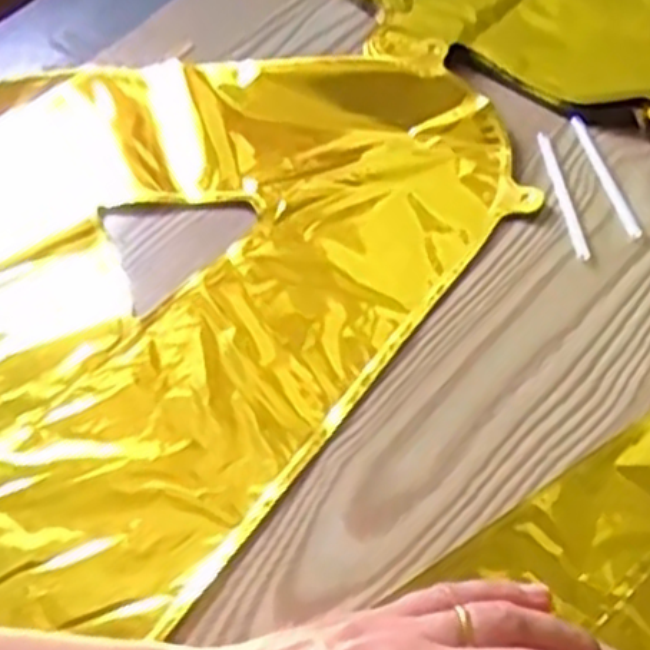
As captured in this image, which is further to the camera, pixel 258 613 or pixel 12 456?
pixel 12 456

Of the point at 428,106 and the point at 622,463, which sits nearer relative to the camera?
the point at 622,463

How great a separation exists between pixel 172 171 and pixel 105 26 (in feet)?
0.71

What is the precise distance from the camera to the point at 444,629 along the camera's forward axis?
0.981ft

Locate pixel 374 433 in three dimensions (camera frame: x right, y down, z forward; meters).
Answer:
(0.019, 0.042, 0.390)

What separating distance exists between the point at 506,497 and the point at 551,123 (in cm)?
21.5

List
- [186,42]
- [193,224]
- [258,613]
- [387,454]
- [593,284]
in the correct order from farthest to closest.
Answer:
[186,42] → [193,224] → [593,284] → [387,454] → [258,613]

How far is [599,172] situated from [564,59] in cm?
8.5

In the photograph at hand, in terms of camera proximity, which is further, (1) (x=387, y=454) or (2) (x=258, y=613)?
(1) (x=387, y=454)

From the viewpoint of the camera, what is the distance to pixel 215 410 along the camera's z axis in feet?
1.33

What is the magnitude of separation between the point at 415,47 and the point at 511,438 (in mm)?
241

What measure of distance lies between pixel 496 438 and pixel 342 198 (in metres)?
0.15

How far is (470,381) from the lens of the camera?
0.40 m

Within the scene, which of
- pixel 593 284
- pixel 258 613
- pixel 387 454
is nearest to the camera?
pixel 258 613

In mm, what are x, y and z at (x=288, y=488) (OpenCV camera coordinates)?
(-14, 62, 377)

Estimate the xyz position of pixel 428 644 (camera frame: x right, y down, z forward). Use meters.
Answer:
(0.030, 0.093, 0.291)

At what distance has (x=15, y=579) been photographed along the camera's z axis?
35.6 cm

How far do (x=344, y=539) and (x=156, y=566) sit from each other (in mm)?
69

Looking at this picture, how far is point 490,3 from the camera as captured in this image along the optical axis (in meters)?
0.56

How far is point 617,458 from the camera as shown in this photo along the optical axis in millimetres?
372

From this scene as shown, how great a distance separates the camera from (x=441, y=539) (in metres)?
0.36

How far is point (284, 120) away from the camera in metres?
0.52

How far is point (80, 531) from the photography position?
1.229ft
